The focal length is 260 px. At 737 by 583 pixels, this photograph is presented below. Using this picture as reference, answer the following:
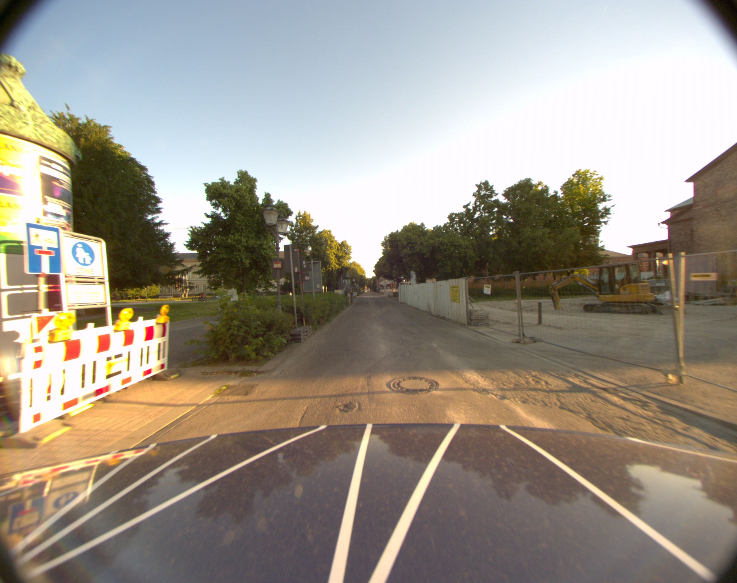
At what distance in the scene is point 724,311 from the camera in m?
13.5

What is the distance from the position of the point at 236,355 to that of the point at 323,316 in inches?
253

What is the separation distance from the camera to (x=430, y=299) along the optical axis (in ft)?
55.4

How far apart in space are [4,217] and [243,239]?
1856 centimetres

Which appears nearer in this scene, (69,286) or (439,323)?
(69,286)

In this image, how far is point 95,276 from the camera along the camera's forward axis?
14.2 feet

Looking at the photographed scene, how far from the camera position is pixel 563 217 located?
42293 mm

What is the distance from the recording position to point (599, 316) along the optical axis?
501 inches

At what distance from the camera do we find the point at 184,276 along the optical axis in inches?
901

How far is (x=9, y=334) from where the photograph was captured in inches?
147

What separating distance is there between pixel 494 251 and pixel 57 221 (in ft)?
116

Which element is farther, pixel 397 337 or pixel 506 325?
pixel 506 325

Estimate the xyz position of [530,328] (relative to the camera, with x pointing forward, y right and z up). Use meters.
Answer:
(9.57, 5.93, -1.25)

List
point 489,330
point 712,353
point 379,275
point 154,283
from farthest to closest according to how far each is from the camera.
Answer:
point 379,275 > point 154,283 > point 489,330 > point 712,353

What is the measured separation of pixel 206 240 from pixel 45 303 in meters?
21.5

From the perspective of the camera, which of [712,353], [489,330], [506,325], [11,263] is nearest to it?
[11,263]

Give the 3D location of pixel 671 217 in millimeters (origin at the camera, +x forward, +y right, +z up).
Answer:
(52366, 61081, 15572)

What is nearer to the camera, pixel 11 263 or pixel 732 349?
pixel 11 263

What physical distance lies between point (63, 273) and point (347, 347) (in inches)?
235

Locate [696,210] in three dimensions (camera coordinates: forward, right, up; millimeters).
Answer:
(36486, 46047, 11769)

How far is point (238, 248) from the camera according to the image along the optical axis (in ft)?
70.1

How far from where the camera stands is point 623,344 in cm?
668

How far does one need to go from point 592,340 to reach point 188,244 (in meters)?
27.8
